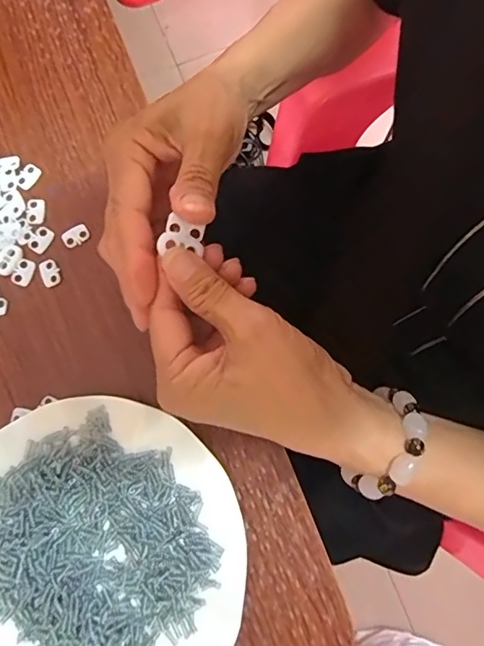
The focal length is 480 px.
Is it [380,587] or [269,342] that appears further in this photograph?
[380,587]

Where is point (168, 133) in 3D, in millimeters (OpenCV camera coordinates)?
(-39, -100, 247)

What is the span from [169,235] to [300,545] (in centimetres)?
22.3

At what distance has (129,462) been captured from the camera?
316 mm

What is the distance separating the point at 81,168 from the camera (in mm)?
350

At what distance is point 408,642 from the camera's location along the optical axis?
0.768m

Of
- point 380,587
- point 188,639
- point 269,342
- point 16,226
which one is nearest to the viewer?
point 269,342

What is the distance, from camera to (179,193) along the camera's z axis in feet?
0.755

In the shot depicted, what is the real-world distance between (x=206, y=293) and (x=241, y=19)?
103.3 cm

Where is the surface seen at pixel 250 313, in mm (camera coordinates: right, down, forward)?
(4, -5, 217)

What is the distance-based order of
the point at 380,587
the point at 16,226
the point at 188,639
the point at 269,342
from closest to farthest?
the point at 269,342
the point at 188,639
the point at 16,226
the point at 380,587

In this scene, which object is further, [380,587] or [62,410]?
[380,587]

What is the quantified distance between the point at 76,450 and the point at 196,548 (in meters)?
0.097

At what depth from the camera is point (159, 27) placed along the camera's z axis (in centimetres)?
91.8

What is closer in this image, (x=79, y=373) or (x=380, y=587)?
(x=79, y=373)

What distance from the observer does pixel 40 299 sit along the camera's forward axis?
0.338 metres

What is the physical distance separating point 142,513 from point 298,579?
0.110m

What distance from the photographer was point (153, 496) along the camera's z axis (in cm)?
31.5

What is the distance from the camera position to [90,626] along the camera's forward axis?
0.990 ft

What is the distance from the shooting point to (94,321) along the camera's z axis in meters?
0.336

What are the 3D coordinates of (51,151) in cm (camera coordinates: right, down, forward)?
(-14.3, -12.9, 35.2)

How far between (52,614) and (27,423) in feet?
0.371

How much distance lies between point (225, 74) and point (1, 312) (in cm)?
21.9
